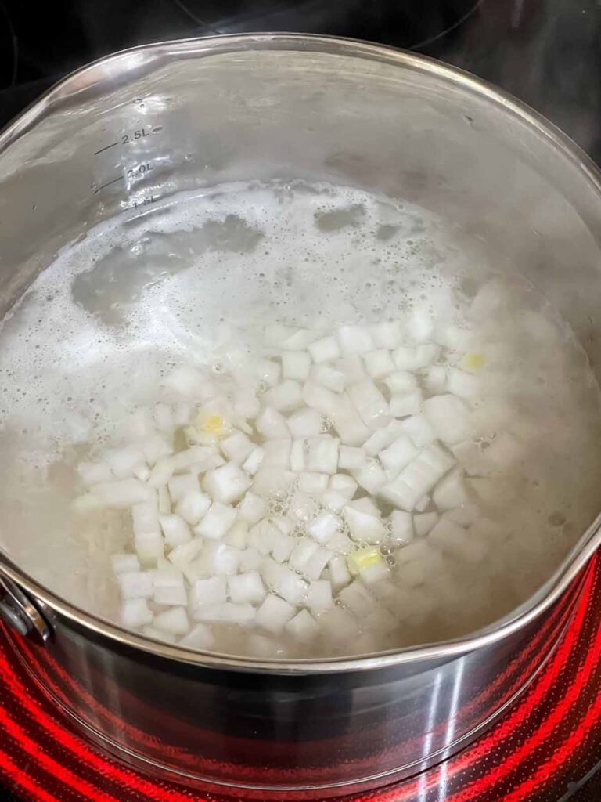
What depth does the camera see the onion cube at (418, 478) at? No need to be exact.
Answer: It's 37 cm away.
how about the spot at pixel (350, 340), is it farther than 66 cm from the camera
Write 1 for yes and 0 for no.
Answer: 0
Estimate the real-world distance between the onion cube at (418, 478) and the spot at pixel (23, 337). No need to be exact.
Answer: I'd say 13 cm.
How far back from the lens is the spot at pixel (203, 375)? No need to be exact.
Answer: The camera is 40 cm from the spot at pixel (203, 375).
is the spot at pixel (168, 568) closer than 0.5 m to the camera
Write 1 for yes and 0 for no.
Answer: 1
